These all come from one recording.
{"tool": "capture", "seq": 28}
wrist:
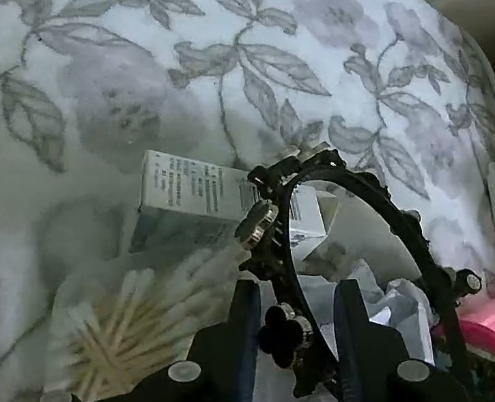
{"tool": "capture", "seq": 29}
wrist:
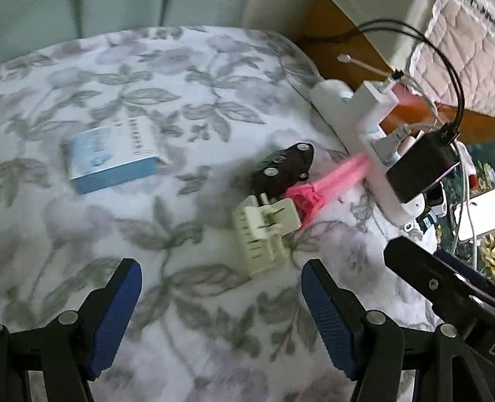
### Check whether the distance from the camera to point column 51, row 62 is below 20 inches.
yes

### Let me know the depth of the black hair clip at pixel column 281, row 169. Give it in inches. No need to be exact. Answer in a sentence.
The black hair clip at pixel column 281, row 169 has a depth from the camera of 9 inches.

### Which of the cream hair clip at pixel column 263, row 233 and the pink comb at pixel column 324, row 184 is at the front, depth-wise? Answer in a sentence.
Comparing how far the cream hair clip at pixel column 263, row 233 and the pink comb at pixel column 324, row 184 are from the camera, the nearer is the cream hair clip.

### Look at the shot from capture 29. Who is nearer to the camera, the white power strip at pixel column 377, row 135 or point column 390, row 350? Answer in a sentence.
Of the white power strip at pixel column 377, row 135 and point column 390, row 350, nearest the camera position is point column 390, row 350.

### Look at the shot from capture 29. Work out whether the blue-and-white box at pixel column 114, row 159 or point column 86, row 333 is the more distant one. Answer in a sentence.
Of the blue-and-white box at pixel column 114, row 159 and point column 86, row 333, the more distant from the viewpoint is the blue-and-white box at pixel column 114, row 159.

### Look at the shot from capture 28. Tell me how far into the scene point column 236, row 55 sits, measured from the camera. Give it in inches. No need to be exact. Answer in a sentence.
Point column 236, row 55 appears at a camera distance of 9 inches.

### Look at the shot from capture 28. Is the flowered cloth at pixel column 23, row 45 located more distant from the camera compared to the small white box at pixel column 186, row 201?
yes

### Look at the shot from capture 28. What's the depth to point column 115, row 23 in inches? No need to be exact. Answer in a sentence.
The camera is separated from point column 115, row 23 by 8 inches.

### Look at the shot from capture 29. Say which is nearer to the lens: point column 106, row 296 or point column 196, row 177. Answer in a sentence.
Weighing point column 106, row 296 against point column 196, row 177 for camera distance, the nearer is point column 106, row 296.

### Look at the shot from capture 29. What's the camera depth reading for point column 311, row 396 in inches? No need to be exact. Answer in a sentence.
Seen from the camera, point column 311, row 396 lies at a depth of 6 inches.

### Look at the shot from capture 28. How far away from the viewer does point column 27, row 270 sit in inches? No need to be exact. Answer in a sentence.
Point column 27, row 270 appears at a camera distance of 6 inches.

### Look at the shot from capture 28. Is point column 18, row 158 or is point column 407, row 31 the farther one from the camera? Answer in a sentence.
In terms of distance to the camera, between point column 18, row 158 and point column 407, row 31 the larger belongs to point column 407, row 31.

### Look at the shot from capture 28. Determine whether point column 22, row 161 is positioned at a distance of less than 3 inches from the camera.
no

